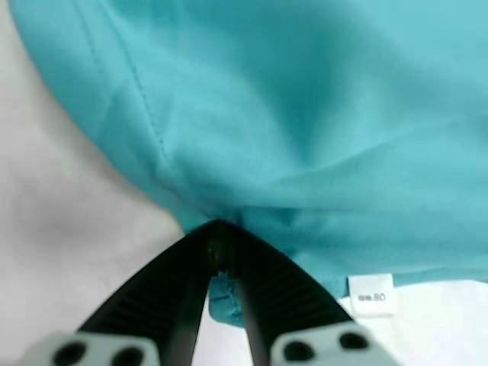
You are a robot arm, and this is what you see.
object width the small white tag	1.7 centimeters
viewer distance to the small white tag	13.7 centimeters
the teal shirt distance from lens	12.0 centimeters
